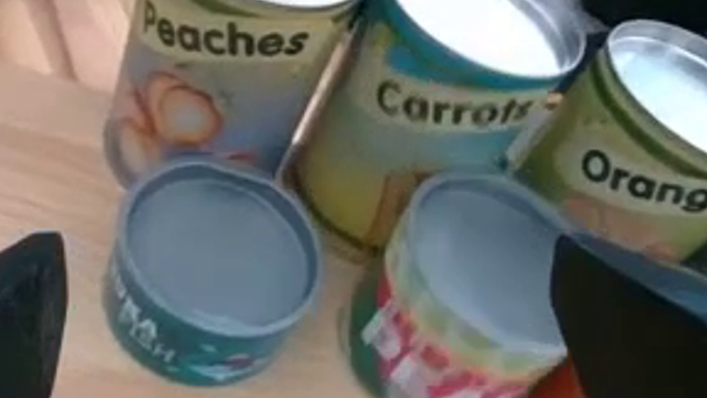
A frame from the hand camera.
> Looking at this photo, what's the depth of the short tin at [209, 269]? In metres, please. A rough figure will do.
0.23 m
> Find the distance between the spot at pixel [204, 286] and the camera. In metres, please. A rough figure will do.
0.23 m
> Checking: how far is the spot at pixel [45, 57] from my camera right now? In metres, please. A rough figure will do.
0.49 m
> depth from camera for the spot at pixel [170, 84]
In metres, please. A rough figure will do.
0.24 m
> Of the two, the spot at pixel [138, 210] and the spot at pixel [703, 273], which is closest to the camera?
the spot at pixel [138, 210]
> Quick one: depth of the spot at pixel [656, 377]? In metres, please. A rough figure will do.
0.09 m
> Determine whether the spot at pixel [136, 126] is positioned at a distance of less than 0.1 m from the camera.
nope
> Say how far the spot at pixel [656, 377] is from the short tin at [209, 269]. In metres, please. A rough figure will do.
0.16 m
